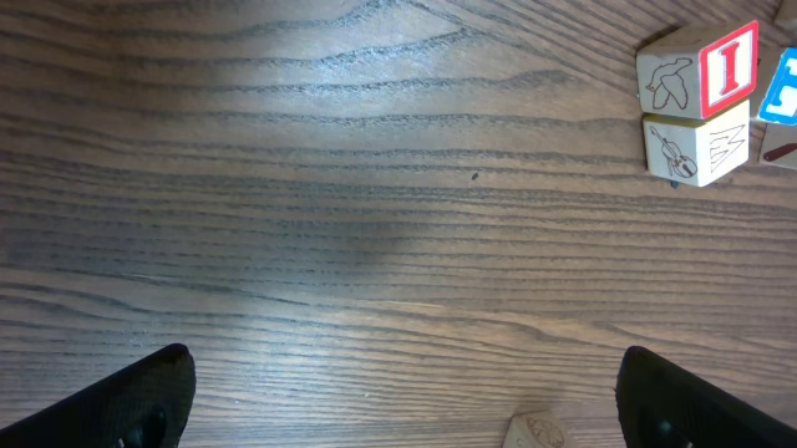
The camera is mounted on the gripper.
Along its own axes, the gripper should go toward the red-lettered block located at <695, 66> by 11.8 cm to the right and 5.9 cm up.
For pointing at the blue-sided lion block located at <773, 98>, the required shift in the wrist image is up.
The blue-sided lion block located at <773, 98> sits 17.8 cm from the camera.
The side offset from the fingertips to the blue-sided lion block located at <773, 98> works out to 16.6 cm to the right.
To be level with the red-lettered block located at <695, 66>, the gripper must still advance 10.0 cm.
